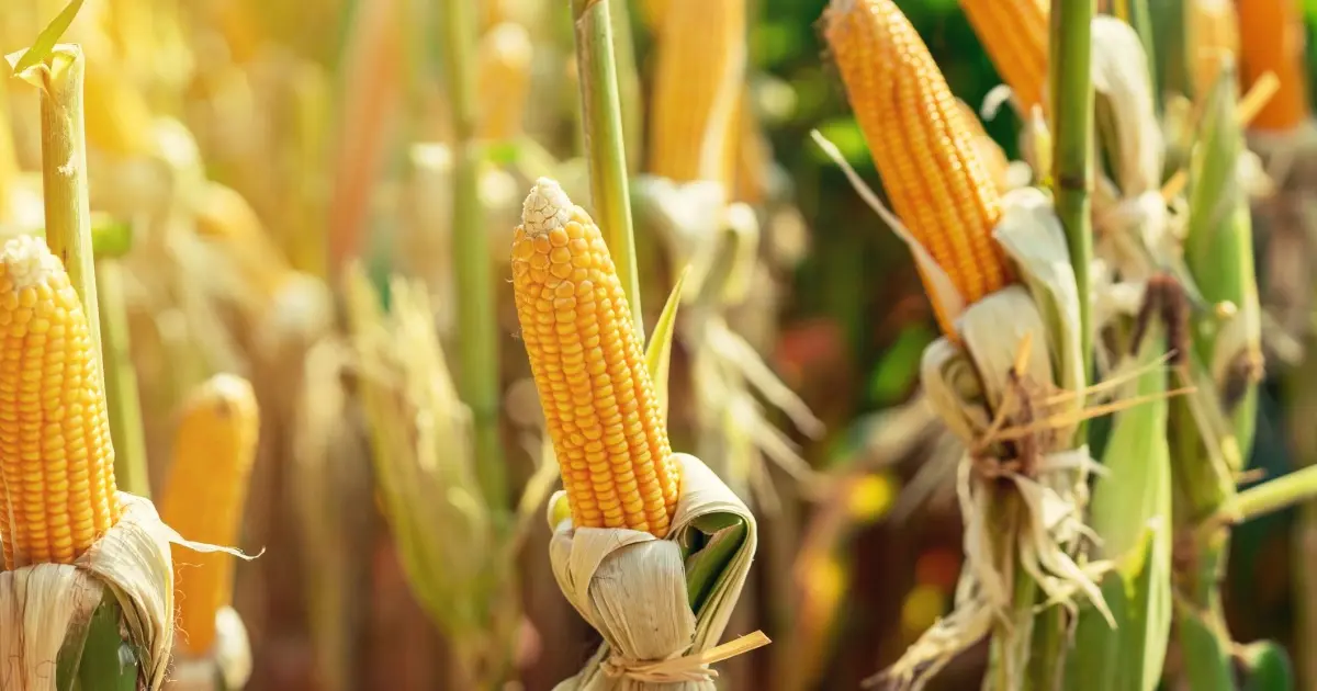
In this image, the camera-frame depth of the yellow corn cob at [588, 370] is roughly 25.1 in.
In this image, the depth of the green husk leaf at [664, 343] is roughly 28.0 in.
